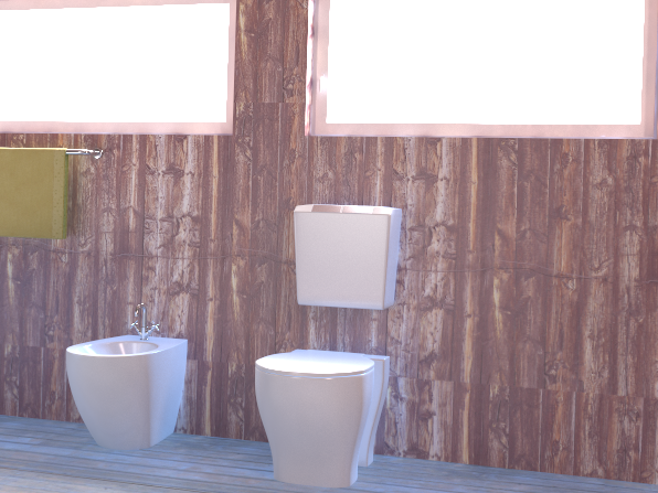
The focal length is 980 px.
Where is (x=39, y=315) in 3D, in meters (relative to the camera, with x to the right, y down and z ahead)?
(-1.19, 0.28, 4.02)

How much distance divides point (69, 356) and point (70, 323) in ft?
1.86

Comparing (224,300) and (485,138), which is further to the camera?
(224,300)

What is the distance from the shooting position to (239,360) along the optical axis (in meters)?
3.76

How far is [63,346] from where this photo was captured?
3.99 meters

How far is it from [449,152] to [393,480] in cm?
116

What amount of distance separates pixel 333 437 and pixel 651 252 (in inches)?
48.8

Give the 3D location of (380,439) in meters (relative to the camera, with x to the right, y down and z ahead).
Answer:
(0.19, 0.71, 3.61)

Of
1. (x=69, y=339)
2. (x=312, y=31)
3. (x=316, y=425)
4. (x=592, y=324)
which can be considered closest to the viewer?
(x=316, y=425)

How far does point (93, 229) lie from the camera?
3934 millimetres

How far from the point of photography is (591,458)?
3394 millimetres

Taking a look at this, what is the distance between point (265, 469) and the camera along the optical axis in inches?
133

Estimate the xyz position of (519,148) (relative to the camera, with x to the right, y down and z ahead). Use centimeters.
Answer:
(67, -35, 343)

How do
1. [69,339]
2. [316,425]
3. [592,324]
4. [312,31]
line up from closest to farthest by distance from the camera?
[316,425]
[592,324]
[312,31]
[69,339]

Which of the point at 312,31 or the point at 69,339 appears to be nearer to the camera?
the point at 312,31

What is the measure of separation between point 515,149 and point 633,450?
1104mm

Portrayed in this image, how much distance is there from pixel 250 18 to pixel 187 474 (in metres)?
1.69

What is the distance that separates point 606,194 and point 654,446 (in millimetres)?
864

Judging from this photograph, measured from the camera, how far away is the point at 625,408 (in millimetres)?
3354

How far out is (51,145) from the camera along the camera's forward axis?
13.0 ft

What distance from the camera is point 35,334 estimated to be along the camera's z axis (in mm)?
4024

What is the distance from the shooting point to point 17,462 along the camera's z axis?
336 centimetres

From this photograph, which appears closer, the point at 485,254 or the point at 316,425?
the point at 316,425
